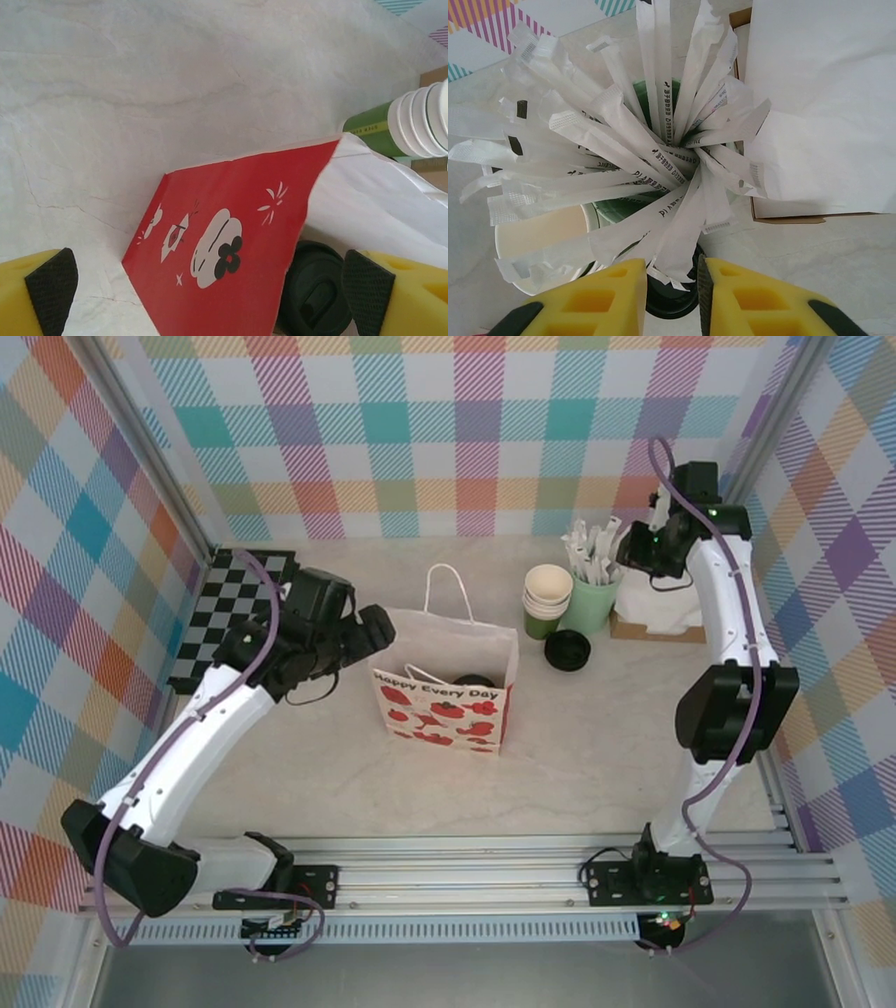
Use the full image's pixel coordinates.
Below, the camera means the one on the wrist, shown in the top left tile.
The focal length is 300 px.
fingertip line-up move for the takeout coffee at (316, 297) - 4 inches right, 6 inches down
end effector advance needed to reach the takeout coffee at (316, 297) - 4 inches
